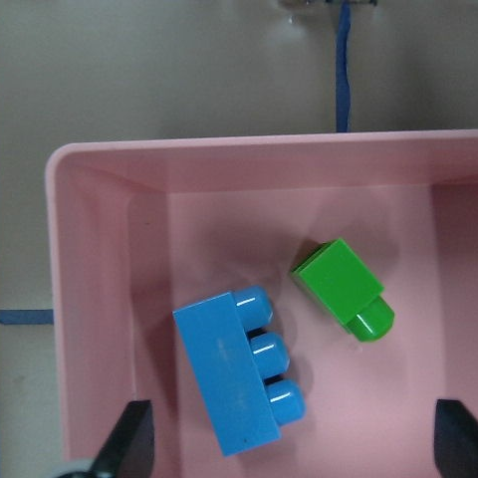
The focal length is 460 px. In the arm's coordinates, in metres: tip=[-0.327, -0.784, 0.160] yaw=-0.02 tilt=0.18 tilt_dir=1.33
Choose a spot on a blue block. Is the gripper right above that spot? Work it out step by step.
Blue block: pixel (240, 373)
Spot straight below the gripper: (275, 346)
Offset right in the image ≈ -0.023 m
Offset up in the image ≈ -0.015 m
Image right, in the arm's axes = (cos(yaw), sin(yaw)) = (cos(-0.02), sin(-0.02)) = (1.000, -0.020)
Image up, in the arm's axes = (-sin(yaw), cos(yaw)) = (0.020, 1.000)
Move = offset right × image right + offset up × image up = -0.023 × (1.000, -0.020) + (-0.015) × (0.020, 1.000) = (-0.023, -0.015) m
Target = tip + move = (-0.327, -0.784) + (-0.023, -0.015) = (-0.350, -0.799) m
Length of the move = √((-0.023)² + (-0.015)²) = 0.027 m
Lined up (within 0.02 m)? 0.027 ≥ 0.02, so no
